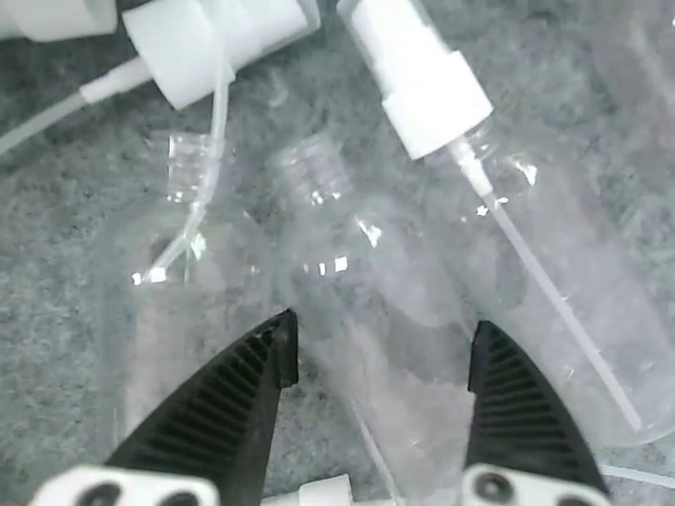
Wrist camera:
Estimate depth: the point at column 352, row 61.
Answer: The point at column 352, row 61 lies at roughly 0.133 m from the camera.
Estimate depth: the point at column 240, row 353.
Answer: The point at column 240, row 353 lies at roughly 0.112 m from the camera.
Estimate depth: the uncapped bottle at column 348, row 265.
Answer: The uncapped bottle at column 348, row 265 lies at roughly 0.142 m from the camera.
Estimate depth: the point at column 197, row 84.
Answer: The point at column 197, row 84 lies at roughly 0.117 m from the camera.
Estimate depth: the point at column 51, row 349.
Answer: The point at column 51, row 349 lies at roughly 0.147 m from the camera.
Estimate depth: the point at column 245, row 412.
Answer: The point at column 245, row 412 lies at roughly 0.097 m from the camera.
